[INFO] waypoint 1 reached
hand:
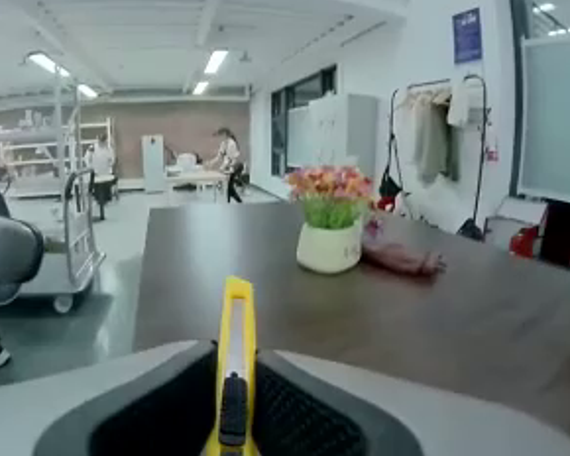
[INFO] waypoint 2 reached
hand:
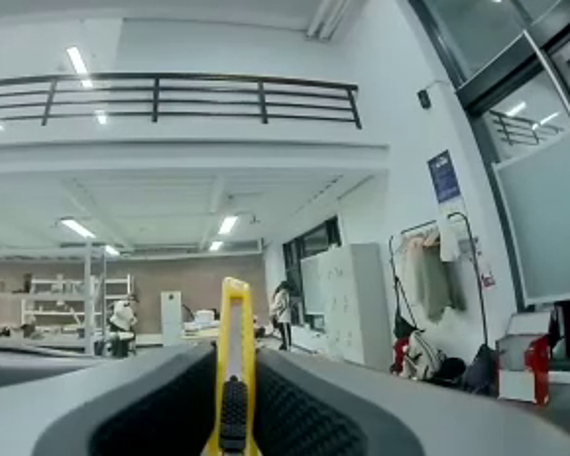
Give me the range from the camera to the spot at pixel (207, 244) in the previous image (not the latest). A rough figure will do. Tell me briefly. Estimated at 0.7m.
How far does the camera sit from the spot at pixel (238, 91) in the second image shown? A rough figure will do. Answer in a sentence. The camera is 3.4m from the spot at pixel (238, 91) in the second image shown.
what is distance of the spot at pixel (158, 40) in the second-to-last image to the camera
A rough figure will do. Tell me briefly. Looks like 3.5m.
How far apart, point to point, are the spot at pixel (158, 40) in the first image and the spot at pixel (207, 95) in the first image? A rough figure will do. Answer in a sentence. The distance is about 2.1m.
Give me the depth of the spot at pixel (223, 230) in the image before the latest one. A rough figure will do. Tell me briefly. About 0.8m from the camera.
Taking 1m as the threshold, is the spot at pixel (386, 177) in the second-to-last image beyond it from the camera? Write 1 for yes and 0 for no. 1
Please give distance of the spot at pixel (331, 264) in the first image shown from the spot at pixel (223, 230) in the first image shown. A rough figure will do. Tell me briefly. Roughly 0.4m.
